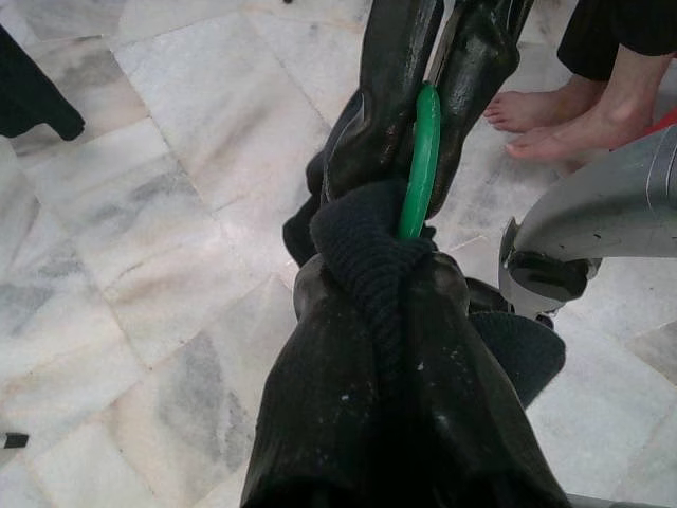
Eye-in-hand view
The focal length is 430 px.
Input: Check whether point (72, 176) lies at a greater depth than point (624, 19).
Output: yes
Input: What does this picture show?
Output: Shiny black gripper fingers are by a dark ribbed cloth and a curved green object, above a pale tiled floor with a person's bare feet and a grey robot part at the right.
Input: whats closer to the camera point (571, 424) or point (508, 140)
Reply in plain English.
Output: Point (571, 424) is closer to the camera.
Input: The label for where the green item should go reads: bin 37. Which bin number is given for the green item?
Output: The green item should go in bin 37.
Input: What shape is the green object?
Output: Long, thin and slightly curved
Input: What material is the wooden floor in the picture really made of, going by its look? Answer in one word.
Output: Marble
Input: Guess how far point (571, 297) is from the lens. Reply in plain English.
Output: 417 mm.
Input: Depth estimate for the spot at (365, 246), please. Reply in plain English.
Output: Around 74 mm.
